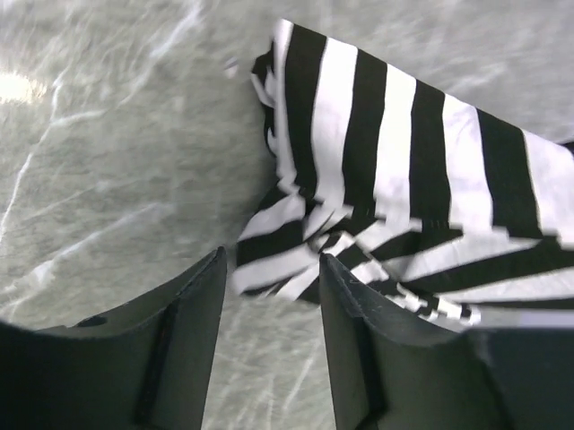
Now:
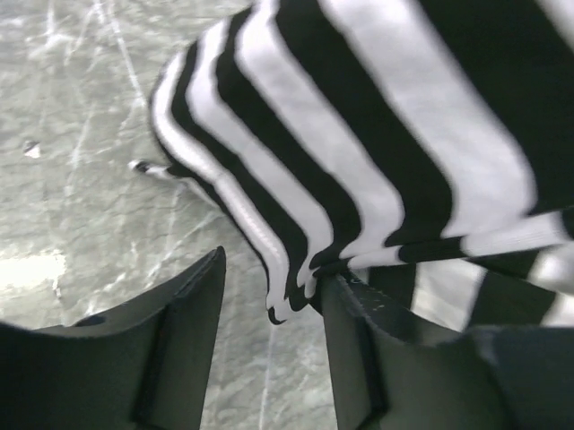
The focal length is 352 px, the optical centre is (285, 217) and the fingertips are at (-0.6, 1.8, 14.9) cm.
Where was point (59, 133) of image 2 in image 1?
[255, 57]
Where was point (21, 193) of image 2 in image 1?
[212, 108]
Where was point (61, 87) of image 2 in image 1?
[269, 9]
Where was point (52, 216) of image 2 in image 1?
[230, 138]
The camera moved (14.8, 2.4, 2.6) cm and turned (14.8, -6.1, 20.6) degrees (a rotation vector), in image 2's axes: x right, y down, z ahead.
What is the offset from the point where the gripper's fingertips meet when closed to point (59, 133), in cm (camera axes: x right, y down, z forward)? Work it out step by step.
In image 1: (255, 57)
Lens distortion: small
Without the rotation = (255, 57) rotated by (-14.8, 6.1, -20.6) degrees = (258, 169)
Disparity in x = 258 − 59 = 199 px
Pixels from centre = 258 − 285 = -27 px
Depth = (focal length × move right − pixels from centre × move ahead) / disparity = (352 × 14.8 − (-27) × 2.6) / 199 = (5209.6 − (-70.2)) / 199 = 5279.8 / 199 = 26.5 cm
Right of the camera ≈ -17.3 cm
Down from the camera ≈ -6.4 cm
From the fingertips = (right, down, depth) − fingertips = (-17.3, -6.4, 26.5) − (-0.6, 1.8, 14.9) = (-16.7, -8.2, 11.6) cm
Between the fingers? no
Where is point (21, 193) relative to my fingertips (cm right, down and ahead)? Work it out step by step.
In image 1: (212, 108)
Lens distortion: small
Without the rotation = (212, 108) rotated by (-14.8, 6.1, -20.6) degrees = (236, 226)
Disparity in x = 236 − 21 = 215 px
Pixels from centre = 236 − 285 = -49 px
Depth = (focal length × move right − pixels from centre × move ahead) / disparity = (352 × 14.8 − (-49) × 2.6) / 215 = (5209.6 − (-127.4)) / 215 = 5337 / 215 = 24.8 cm
Right of the camera ≈ -18.9 cm
Down from the camera ≈ -1.7 cm
From the fingertips = (right, down, depth) − fingertips = (-18.9, -1.7, 24.8) − (-0.6, 1.8, 14.9) = (-18.3, -3.5, 9.9) cm
Between the fingers? no
